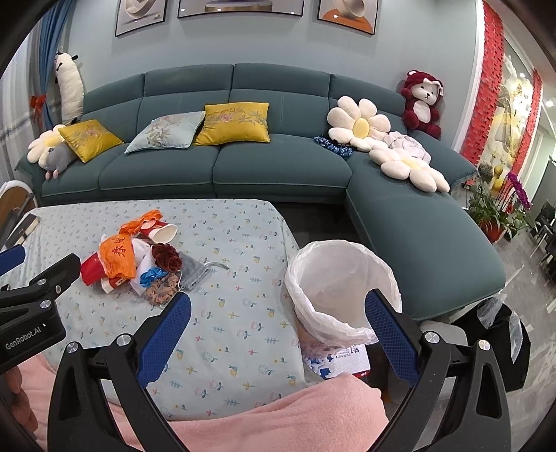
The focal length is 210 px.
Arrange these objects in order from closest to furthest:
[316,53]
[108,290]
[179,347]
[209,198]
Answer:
[179,347] → [108,290] → [209,198] → [316,53]

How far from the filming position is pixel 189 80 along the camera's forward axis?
3.825ft

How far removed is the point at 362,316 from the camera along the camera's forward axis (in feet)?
1.701

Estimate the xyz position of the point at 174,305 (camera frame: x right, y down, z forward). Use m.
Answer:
(-0.053, 0.036, 0.097)

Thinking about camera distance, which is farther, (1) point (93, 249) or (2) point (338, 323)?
(1) point (93, 249)

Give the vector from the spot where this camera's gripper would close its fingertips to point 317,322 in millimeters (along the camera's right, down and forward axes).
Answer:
(66, 118, 223)

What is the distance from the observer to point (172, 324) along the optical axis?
91 millimetres

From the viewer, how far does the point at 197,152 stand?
1015 mm

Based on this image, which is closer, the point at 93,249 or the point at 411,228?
the point at 93,249

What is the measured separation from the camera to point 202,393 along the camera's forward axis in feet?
0.854

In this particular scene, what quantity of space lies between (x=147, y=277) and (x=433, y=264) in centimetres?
81.5

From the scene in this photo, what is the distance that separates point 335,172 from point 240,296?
2.771 ft

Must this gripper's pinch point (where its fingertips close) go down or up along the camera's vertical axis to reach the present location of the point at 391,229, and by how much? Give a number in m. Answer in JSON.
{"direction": "up", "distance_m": 0.053}

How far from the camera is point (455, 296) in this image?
0.540m

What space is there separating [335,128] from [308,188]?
61.7 cm

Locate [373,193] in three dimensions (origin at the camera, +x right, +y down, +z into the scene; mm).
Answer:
(418, -180, 883)

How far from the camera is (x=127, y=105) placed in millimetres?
1132

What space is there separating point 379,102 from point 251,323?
1783mm

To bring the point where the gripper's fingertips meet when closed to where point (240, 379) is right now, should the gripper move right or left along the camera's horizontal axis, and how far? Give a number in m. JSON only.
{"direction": "left", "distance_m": 0.064}

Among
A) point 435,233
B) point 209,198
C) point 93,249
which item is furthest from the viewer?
point 209,198

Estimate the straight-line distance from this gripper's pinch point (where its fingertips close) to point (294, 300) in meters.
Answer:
0.269

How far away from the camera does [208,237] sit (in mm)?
524

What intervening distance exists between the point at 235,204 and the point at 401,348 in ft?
1.998

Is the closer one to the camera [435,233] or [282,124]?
[435,233]

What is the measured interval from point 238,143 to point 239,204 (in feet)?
2.044

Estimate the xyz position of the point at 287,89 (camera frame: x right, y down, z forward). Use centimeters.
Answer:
(5.5, -103.5, 129.2)

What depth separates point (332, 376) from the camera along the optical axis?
0.498m
